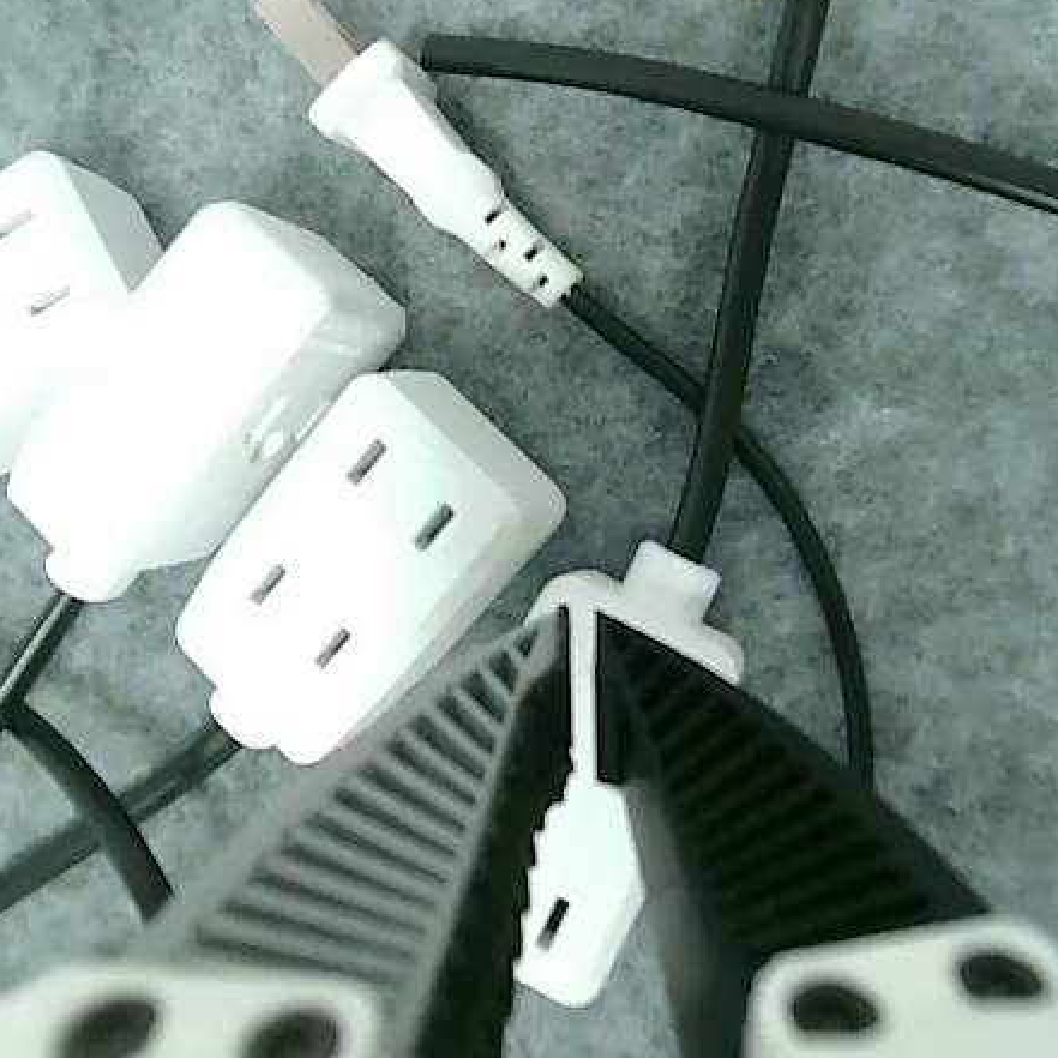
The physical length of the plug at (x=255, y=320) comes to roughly 2.0 in.
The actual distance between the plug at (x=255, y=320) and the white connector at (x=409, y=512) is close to 1.1 in.
